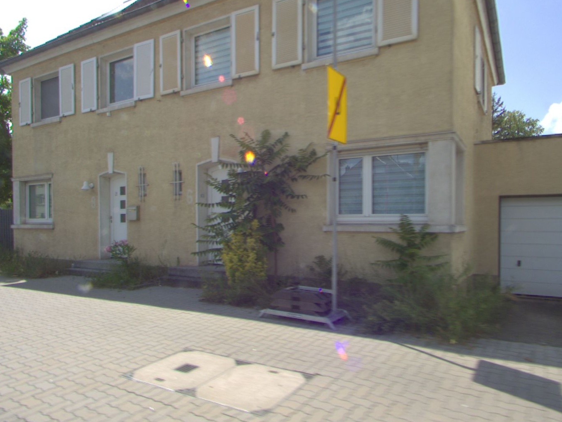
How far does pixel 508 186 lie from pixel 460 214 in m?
1.89

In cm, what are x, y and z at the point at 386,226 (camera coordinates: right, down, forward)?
(178, 25, 684)

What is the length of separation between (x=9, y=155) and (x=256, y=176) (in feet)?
41.5

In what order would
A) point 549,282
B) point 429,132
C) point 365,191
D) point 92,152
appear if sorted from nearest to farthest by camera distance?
point 429,132
point 365,191
point 549,282
point 92,152

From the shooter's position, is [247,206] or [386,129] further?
[247,206]

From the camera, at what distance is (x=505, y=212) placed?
29.2 feet

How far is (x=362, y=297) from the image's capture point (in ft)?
21.8

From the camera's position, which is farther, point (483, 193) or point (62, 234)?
point (62, 234)

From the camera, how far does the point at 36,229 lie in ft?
40.9

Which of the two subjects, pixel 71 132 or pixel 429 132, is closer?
pixel 429 132

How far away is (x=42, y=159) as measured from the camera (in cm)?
1229

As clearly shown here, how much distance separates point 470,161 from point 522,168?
4.32ft

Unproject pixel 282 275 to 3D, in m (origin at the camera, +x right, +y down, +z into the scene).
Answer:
(0.04, 1.21, 7.93)

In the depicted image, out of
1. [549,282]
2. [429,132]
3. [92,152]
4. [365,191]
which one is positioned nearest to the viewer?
[429,132]

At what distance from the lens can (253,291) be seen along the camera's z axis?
677 centimetres

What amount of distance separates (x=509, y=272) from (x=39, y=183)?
43.7ft

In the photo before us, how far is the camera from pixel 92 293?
7.70 metres

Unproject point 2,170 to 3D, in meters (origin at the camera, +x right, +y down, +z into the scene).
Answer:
(-11.05, -1.51, 16.46)

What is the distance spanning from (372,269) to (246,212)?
7.98 ft

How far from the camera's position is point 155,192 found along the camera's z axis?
32.3 feet

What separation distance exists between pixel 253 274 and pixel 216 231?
4.50ft

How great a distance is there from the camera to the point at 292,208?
25.8 feet

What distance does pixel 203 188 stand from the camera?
30.3ft
